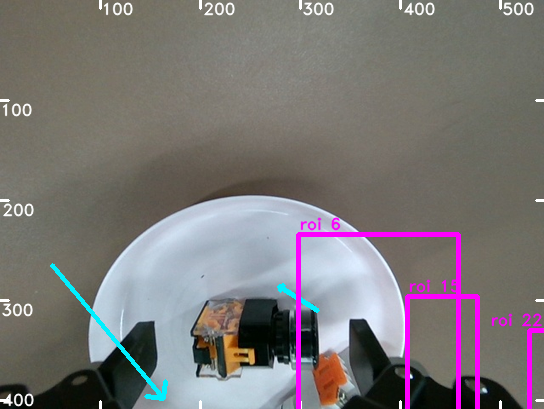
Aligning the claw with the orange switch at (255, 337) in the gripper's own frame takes 0.1 cm right and 1.1 cm down.
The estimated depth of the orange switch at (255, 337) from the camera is 17.3 cm.
